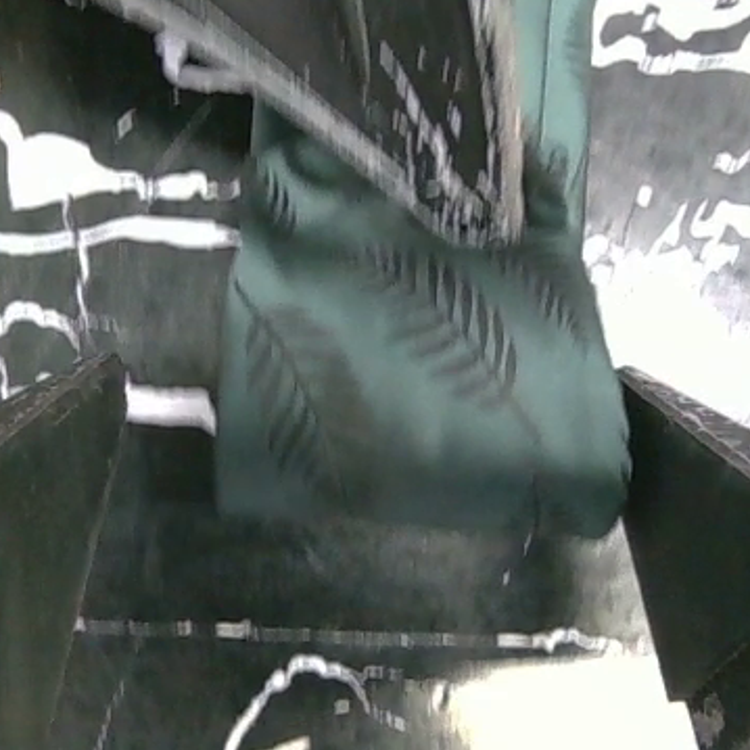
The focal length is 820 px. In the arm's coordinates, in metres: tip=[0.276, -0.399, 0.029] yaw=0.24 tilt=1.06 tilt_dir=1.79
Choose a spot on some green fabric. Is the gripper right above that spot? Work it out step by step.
Green fabric: pixel (418, 379)
Going straight down, the gripper lands at: (366, 386)
Gap right in the picture ≈ 0.006 m
Gap up in the picture ≈ 0.000 m
Picture right, in the arm's axes = (cos(yaw), sin(yaw)) = (cos(0.24), sin(0.24)) = (0.971, 0.238)
Picture up, in the arm's axes = (-sin(yaw), cos(yaw)) = (-0.238, 0.971)
Move = gap right * picture right + gap up * picture up = 0.006 * (0.971, 0.238) + 0.000 * (-0.238, 0.971) = (0.006, 0.001) m
Goal = tip + move = (0.276, -0.399) + (0.006, 0.001) = (0.282, -0.398) m
Length of the move = sqrt(0.006^2 + 0.001^2) = 0.006 m
Lined up (within 0.02 m)? 0.006 < 0.02, so yes
